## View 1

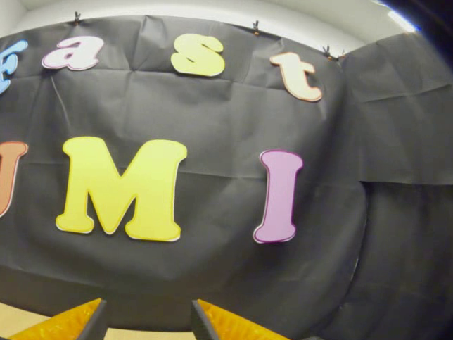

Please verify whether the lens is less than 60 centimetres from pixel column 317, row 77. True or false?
false

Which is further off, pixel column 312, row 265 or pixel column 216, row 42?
pixel column 216, row 42

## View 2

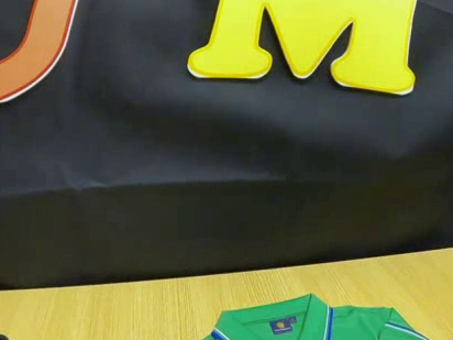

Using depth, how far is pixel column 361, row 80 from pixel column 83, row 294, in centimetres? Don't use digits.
fifty-five centimetres

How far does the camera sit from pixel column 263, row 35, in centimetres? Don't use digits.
forty-six centimetres

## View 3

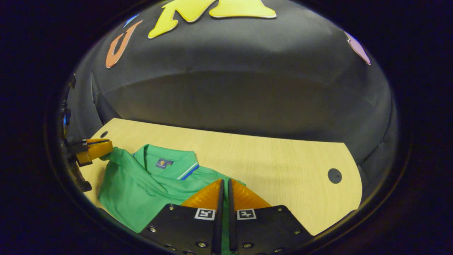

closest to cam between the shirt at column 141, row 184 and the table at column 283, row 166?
the shirt

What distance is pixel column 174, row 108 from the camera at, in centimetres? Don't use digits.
thirty centimetres

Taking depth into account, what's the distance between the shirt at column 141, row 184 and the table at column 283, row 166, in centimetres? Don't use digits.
thirty-one centimetres

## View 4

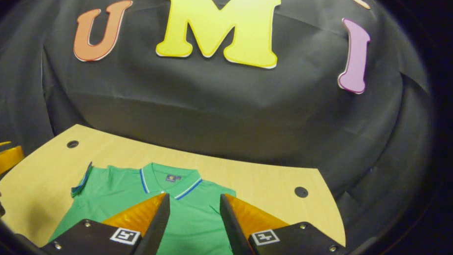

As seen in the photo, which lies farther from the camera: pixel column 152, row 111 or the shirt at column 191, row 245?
pixel column 152, row 111

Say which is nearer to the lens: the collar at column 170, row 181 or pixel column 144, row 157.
the collar at column 170, row 181

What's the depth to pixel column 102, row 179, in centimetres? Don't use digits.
thirty-two centimetres

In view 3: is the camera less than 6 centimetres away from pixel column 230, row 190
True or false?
false

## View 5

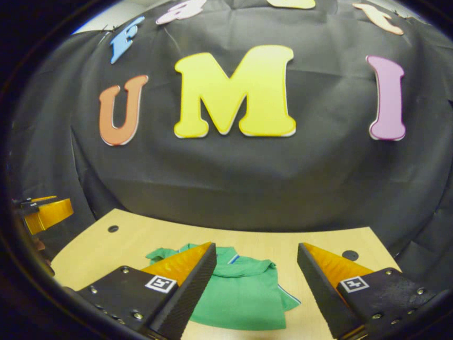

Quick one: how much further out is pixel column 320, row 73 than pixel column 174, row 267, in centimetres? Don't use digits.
twenty-four centimetres

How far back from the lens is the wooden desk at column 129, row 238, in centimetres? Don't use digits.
fifty centimetres

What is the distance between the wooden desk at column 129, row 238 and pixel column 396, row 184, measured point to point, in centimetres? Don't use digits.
ninety-seven centimetres

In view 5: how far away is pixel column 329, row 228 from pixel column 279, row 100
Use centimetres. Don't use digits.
fifty-one centimetres

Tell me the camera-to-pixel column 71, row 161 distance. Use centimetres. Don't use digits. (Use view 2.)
forty-six centimetres

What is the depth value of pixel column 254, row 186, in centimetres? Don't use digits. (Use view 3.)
nineteen centimetres

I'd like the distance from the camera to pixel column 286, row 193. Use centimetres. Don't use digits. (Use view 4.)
forty-four centimetres

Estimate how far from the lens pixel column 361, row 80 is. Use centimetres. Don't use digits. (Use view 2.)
forty-eight centimetres

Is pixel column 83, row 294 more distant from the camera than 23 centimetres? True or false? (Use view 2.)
true

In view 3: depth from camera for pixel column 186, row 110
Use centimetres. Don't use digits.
thirty centimetres

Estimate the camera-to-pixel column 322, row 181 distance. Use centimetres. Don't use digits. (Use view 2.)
fifty-two centimetres

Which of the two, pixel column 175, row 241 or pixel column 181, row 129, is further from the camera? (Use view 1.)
pixel column 181, row 129

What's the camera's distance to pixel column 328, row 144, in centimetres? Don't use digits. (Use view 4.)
fifty-three centimetres

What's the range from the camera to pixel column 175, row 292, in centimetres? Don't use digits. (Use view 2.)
forty-nine centimetres

